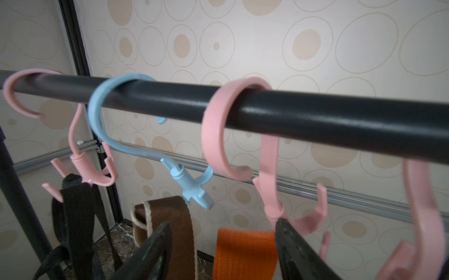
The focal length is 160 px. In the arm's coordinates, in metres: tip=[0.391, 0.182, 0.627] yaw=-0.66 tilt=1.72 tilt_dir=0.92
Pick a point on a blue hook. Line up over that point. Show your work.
Blue hook: at (190, 184)
Going straight down, the gripper lands at: (224, 228)
Gap right in the picture ≈ -0.031 m
Gap up in the picture ≈ 0.047 m
Picture right, in the arm's axes = (cos(yaw), sin(yaw)) = (cos(-0.66), sin(-0.66)) = (0.790, -0.613)
Picture up, in the arm's axes = (-sin(yaw), cos(yaw)) = (0.613, 0.790)
Move = gap right × picture right + gap up × picture up = -0.031 × (0.790, -0.613) + 0.047 × (0.613, 0.790) = (0.004, 0.056) m
Goal = tip + move = (0.391, 0.182) + (0.004, 0.056) = (0.395, 0.238) m
Length of the move = √(0.004² + 0.056²) = 0.056 m
Already lined up (within 0.02 m)? 0.056 ≥ 0.02, so no
